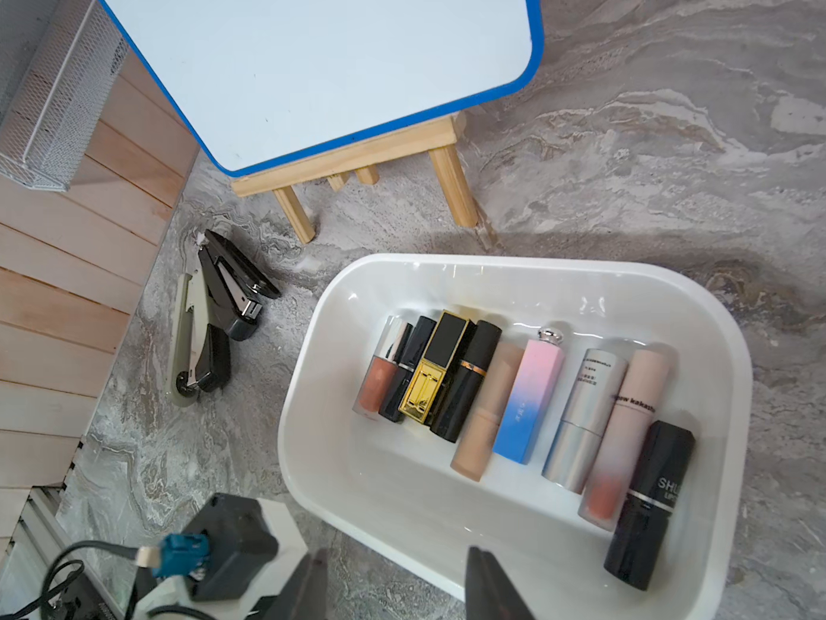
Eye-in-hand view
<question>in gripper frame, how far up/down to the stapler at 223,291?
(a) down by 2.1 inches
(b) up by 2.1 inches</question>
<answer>(a)</answer>
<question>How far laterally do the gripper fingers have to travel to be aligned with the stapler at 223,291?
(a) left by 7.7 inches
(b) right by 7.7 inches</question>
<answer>(a)</answer>
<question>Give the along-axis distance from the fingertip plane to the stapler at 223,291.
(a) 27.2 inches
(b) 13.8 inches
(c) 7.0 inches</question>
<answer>(b)</answer>
